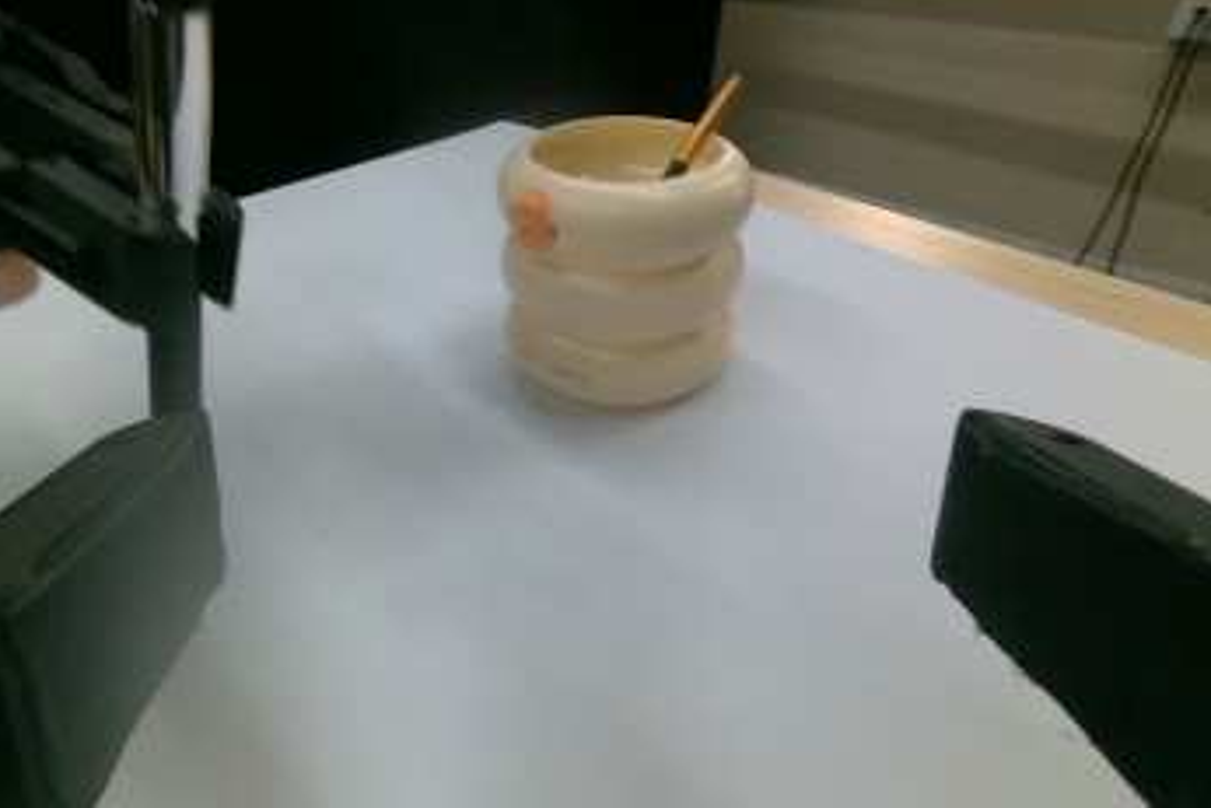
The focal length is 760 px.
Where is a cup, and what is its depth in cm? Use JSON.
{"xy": [621, 253], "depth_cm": 27.7}
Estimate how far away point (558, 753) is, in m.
0.205
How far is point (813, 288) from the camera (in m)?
0.400
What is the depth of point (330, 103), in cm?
91.3
